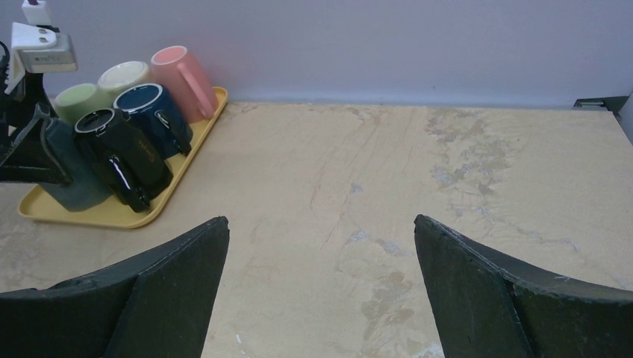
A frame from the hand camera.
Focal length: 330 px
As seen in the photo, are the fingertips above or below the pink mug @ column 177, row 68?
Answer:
Below
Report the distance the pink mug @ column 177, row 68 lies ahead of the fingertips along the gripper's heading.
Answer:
37.5 cm
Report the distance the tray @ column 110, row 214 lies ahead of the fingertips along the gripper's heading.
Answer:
18.4 cm
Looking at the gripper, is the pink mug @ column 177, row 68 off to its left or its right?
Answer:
Left
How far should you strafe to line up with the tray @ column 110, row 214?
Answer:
28.2 cm to the left
